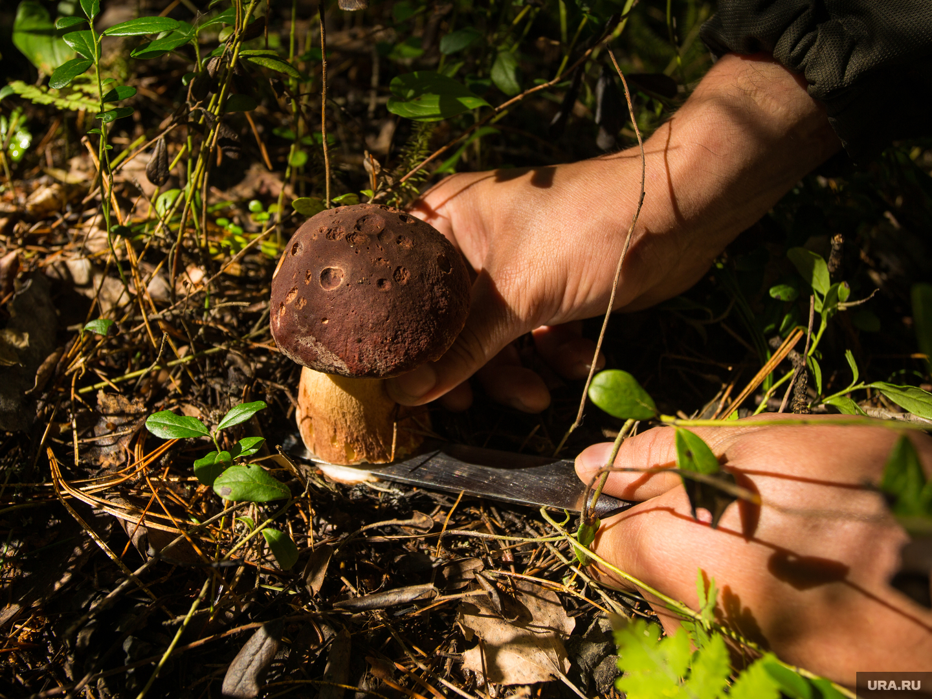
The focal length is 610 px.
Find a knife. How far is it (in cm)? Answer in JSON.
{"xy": [480, 476], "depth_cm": 28.7}
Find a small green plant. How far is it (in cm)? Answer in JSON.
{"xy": [231, 468], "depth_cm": 22.2}
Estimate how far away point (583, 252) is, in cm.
28.0
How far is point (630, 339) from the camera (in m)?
0.36
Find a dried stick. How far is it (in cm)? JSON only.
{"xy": [618, 268], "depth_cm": 22.8}
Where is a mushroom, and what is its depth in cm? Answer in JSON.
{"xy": [364, 323], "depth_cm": 22.1}
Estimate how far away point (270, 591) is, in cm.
25.2
